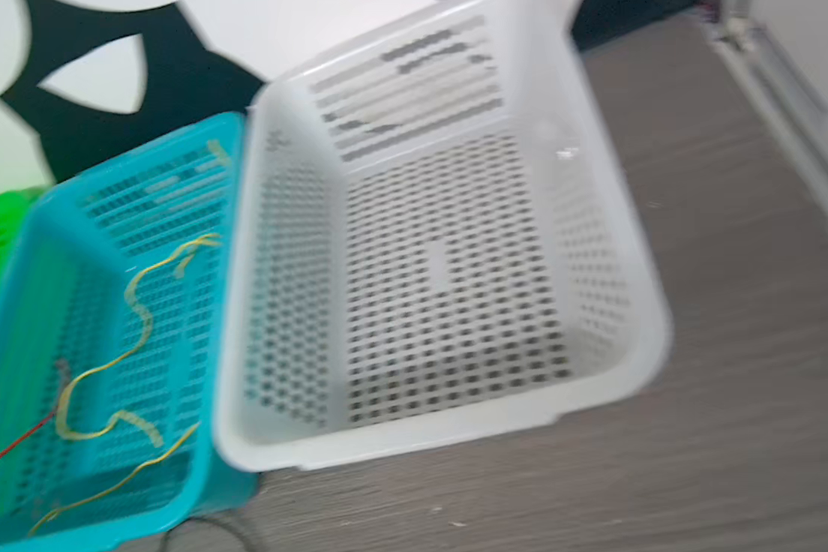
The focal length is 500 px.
Before the grasp: does the white basket at pixel 448,304 fit within a 20 centimeters grip aperture?
A: No B: Yes
A
Between the white basket at pixel 448,304 and the blue basket at pixel 153,198, what's the distance?
A: 33.6 centimeters B: 49.0 centimeters
A
quick check: the blue basket at pixel 153,198 or the white basket at pixel 448,304 closer to cam?
A: the blue basket B: the white basket
B
